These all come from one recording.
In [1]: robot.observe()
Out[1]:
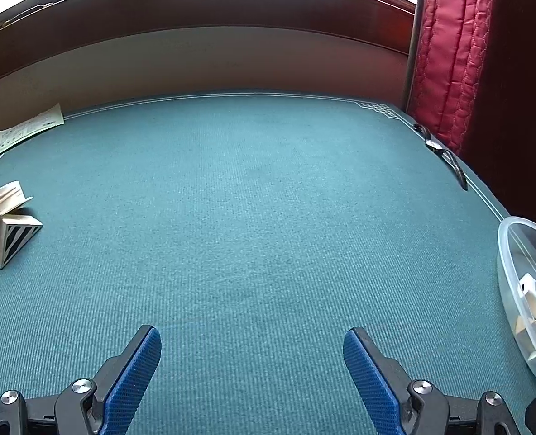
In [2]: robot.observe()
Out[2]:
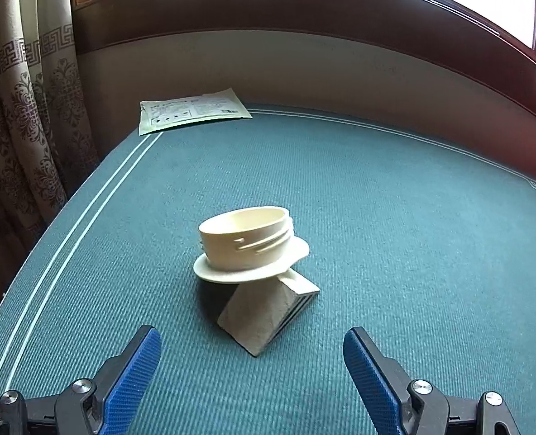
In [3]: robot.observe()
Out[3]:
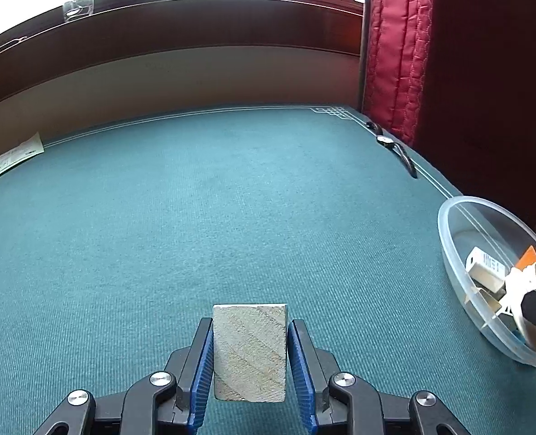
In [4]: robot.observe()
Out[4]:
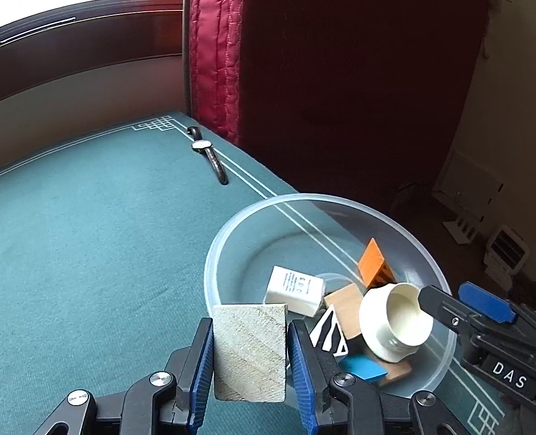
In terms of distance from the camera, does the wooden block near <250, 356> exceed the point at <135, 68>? no
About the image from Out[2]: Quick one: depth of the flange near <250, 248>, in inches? 5.1 in
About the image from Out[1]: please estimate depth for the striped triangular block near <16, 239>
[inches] 6.4 in
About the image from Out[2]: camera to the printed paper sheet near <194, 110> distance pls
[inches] 13.8 in
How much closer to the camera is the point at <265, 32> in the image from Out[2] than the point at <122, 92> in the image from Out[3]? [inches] 3.7 in
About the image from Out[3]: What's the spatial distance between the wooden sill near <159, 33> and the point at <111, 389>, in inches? 22.6 in
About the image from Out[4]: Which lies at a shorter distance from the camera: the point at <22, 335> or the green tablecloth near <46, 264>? the point at <22, 335>
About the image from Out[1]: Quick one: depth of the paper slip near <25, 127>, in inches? 13.1 in
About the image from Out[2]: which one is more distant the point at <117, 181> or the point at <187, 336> the point at <117, 181>
